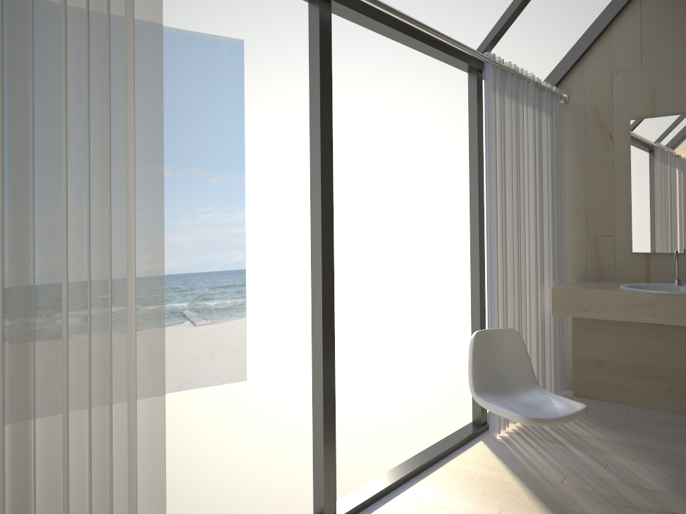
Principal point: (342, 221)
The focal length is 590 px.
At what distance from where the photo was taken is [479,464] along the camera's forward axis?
9.45 feet

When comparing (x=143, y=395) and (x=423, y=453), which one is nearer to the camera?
(x=143, y=395)

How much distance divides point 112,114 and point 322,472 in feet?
5.02

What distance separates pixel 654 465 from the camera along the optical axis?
9.35 ft

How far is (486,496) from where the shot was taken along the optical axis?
8.35 ft

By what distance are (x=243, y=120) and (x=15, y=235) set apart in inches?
498

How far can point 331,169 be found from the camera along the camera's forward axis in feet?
7.62

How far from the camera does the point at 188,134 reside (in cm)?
1296

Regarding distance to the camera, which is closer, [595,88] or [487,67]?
[487,67]

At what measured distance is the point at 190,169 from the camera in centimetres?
1297

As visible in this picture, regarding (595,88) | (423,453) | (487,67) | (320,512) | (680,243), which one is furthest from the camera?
(595,88)

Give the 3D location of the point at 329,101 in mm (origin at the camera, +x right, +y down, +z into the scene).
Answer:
(-54, -469, 2315)

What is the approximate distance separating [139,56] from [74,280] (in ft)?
1.97

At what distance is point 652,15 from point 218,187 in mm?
10618

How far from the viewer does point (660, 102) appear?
3.81 metres

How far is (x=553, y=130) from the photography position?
4003 mm

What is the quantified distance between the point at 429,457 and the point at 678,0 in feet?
10.5

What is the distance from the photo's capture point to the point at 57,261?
1344 millimetres

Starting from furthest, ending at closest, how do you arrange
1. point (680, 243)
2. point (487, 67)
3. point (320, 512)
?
point (680, 243), point (487, 67), point (320, 512)

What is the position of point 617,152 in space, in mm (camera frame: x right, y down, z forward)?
(1838, -464, 3973)

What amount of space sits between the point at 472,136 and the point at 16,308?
8.59 ft

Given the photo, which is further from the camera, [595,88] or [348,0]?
[595,88]

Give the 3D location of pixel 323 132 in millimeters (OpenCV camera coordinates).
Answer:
(-74, -342, 2287)
